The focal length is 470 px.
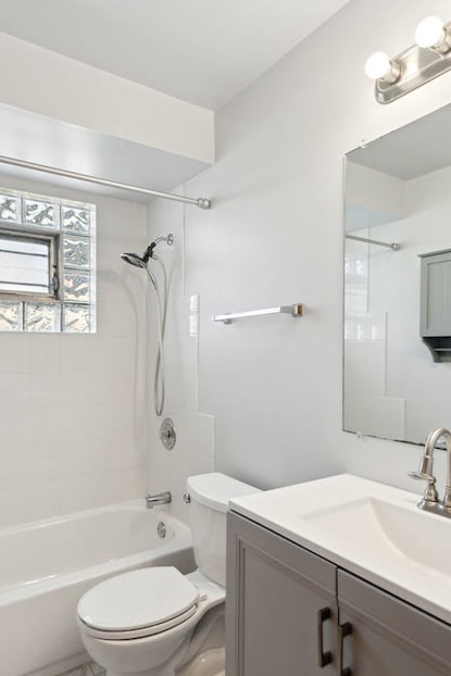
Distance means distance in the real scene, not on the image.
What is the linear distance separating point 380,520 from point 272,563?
378 millimetres

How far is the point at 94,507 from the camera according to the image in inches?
105

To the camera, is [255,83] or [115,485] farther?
[115,485]

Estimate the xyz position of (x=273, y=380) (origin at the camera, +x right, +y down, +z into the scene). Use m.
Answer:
(0.19, 0.18, 1.88)

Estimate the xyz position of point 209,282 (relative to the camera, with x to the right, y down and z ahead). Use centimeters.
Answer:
(-8, -25, 232)

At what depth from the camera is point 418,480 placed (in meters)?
1.32

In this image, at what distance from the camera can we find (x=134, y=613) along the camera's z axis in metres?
1.47

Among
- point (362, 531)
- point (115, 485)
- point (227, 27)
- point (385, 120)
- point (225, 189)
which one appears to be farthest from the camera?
point (115, 485)

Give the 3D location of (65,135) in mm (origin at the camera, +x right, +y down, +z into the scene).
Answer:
(-652, -804, 2056)

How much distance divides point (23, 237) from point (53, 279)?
0.26 m

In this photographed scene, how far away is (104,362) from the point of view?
2787 mm

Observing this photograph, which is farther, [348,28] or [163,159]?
[163,159]

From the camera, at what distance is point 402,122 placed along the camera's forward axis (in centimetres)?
148

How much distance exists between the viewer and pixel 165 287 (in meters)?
2.69

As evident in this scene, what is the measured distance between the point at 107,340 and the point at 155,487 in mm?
932

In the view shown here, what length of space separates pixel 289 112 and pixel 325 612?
173cm

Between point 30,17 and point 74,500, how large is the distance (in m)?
2.19

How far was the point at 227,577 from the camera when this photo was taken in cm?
116

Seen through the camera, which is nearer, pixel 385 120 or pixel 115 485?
pixel 385 120

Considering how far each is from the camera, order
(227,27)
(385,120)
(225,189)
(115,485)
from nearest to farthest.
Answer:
(385,120) → (227,27) → (225,189) → (115,485)

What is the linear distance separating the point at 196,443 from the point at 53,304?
112cm

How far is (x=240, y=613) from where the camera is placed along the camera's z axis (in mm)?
1111

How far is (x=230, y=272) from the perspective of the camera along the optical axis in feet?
7.11
